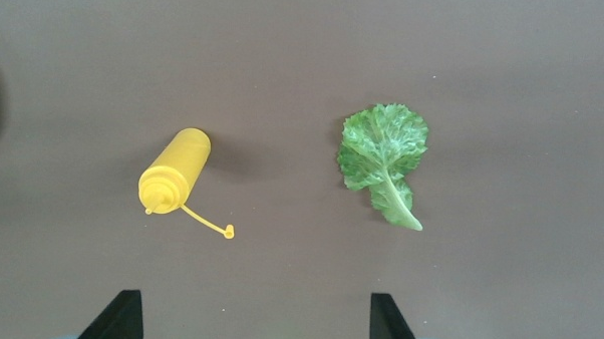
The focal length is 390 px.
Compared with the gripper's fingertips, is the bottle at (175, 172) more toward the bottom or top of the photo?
Top
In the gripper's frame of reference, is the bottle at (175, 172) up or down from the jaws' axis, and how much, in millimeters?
25 up
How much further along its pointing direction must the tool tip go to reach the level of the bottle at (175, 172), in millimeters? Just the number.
206
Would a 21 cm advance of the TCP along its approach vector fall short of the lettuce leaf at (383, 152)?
Yes
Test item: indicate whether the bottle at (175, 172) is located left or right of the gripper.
left
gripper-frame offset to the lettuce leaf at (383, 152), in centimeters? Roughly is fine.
14 to the right, then 3 up, then 32 forward
